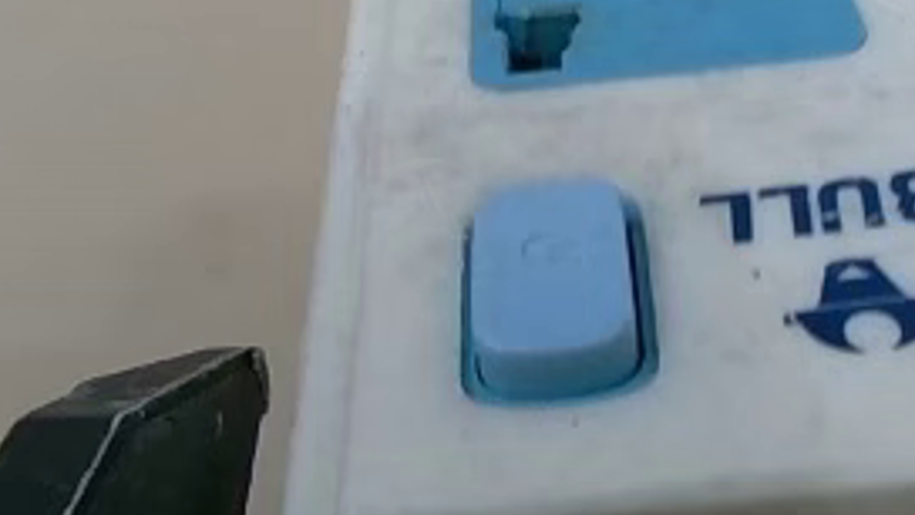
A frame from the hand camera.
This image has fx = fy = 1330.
**I need the width of the blue switch at (556, 318).**
1.1 cm.

**Depth reading at the charger at (735, 392)?
[A] 17.3 cm [B] 8.2 cm**
B

**Let me check the distance from the charger at (735, 392) to the blue switch at (556, 318).**
1.2 cm.

